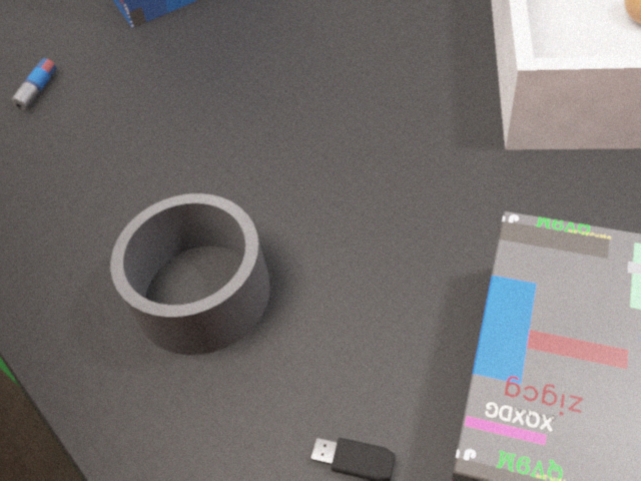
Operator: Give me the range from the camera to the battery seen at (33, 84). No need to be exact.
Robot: About 24 inches.
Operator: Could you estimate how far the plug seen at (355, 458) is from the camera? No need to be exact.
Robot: Roughly 16 inches from the viewpoint.
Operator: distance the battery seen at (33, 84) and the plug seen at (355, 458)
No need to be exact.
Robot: The distance is about 16 inches.
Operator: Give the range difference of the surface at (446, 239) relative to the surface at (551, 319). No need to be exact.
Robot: It's 4 inches deeper.
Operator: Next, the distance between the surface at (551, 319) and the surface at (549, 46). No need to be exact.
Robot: Straight line: 11 inches.
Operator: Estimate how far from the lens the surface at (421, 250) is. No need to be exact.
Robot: It's 19 inches away.
